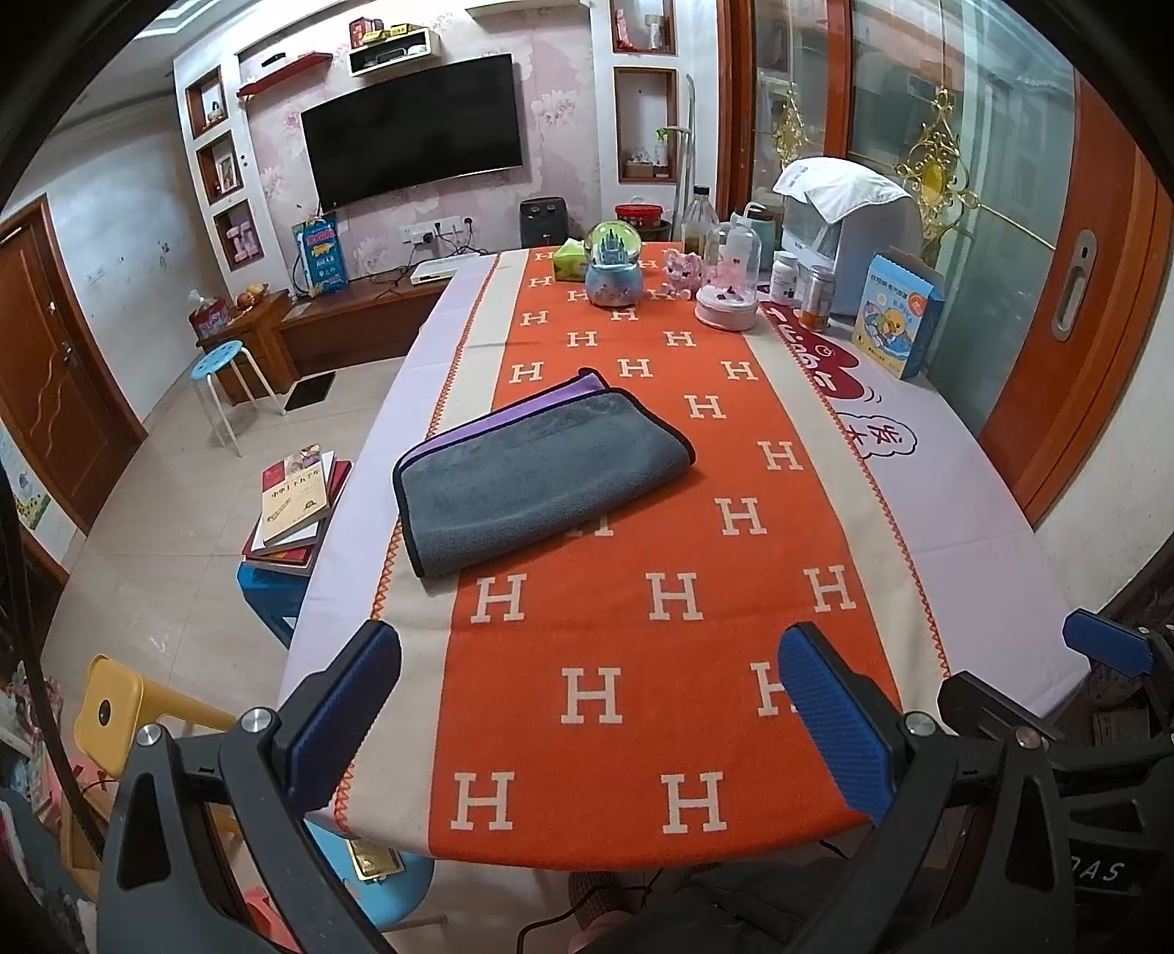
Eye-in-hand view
[INFO] closer to camera (the dark television at pixel (446, 120) vs the grey towel at pixel (503, 488)): the grey towel
[INFO] real length of the grey towel at pixel (503, 488): 29 centimetres
